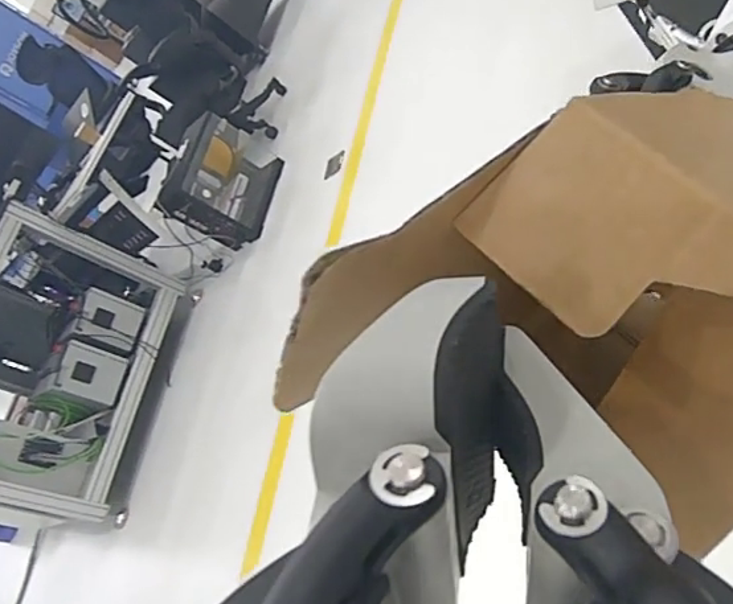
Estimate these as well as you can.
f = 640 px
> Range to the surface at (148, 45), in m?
The camera is separated from the surface at (148, 45) by 3.90 meters.
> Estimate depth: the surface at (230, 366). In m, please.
Measured from the camera, the surface at (230, 366) is 2.74 meters away.
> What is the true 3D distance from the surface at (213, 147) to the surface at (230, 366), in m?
A string stretched from the surface at (213, 147) to the surface at (230, 366) would measure 1.09 meters.
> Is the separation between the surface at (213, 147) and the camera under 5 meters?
yes
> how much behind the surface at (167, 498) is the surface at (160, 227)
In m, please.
The range offset of the surface at (160, 227) beyond the surface at (167, 498) is 0.50 meters.
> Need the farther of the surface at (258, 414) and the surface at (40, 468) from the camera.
Between the surface at (258, 414) and the surface at (40, 468), the object deeper in the scene is the surface at (40, 468).
